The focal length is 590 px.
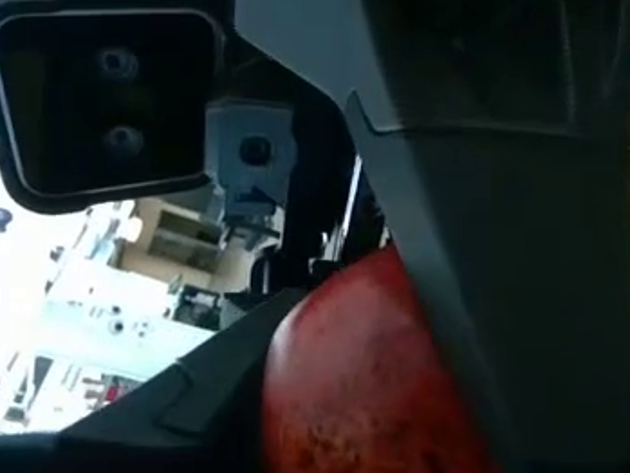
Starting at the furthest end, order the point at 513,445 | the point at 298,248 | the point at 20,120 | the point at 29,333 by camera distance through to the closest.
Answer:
the point at 29,333
the point at 298,248
the point at 20,120
the point at 513,445

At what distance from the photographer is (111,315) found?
4526mm

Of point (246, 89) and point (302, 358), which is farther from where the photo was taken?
point (246, 89)

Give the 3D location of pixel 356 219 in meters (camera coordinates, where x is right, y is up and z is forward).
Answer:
(0.009, 0.004, 0.129)

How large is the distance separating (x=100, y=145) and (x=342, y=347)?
8.5cm

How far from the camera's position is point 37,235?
4409 millimetres

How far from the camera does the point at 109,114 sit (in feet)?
0.396

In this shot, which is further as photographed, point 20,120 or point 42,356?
point 42,356

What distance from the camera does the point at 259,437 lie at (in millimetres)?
76

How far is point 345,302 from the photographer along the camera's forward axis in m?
0.066

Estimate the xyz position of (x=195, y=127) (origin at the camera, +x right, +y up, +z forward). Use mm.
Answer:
(-26, 24, 130)

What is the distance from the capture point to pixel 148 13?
110 millimetres

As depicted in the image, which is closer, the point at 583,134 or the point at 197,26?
the point at 583,134

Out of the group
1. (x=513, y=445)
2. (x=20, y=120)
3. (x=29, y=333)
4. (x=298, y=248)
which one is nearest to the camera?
(x=513, y=445)

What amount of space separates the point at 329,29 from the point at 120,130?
0.215ft

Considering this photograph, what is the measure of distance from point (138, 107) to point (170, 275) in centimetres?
469.0

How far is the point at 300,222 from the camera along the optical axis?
13.6cm

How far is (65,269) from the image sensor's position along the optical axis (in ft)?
14.621

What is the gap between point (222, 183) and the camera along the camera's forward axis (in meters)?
0.128

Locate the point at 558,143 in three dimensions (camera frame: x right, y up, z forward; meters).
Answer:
(0.026, 0.010, 0.060)

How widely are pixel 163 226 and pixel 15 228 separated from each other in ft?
3.329

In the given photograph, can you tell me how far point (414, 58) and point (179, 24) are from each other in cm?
6.4
